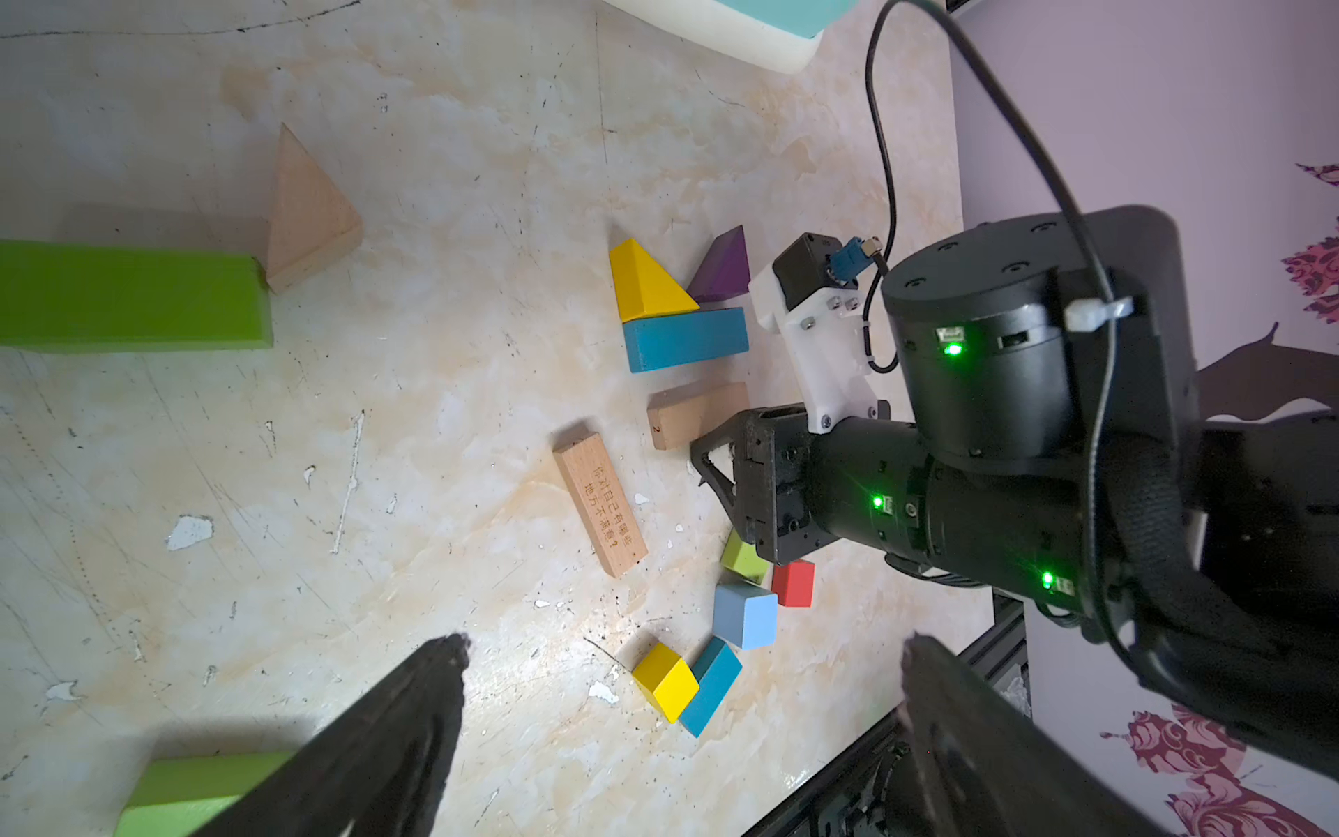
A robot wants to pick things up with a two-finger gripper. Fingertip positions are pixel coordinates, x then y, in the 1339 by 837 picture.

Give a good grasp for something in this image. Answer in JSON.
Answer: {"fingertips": [[563, 527], [630, 481]]}

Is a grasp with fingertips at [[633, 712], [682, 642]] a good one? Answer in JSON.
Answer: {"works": true}

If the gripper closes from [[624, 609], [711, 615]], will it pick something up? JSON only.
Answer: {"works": false, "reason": "misses"}

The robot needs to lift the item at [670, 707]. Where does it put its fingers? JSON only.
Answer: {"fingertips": [[629, 710], [685, 646]]}

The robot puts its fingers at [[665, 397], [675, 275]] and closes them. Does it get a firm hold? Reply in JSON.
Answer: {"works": true}

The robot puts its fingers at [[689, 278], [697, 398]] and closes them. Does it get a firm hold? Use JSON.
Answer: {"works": false, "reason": "blocked"}

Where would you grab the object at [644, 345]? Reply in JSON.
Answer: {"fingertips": [[618, 239], [687, 375]]}

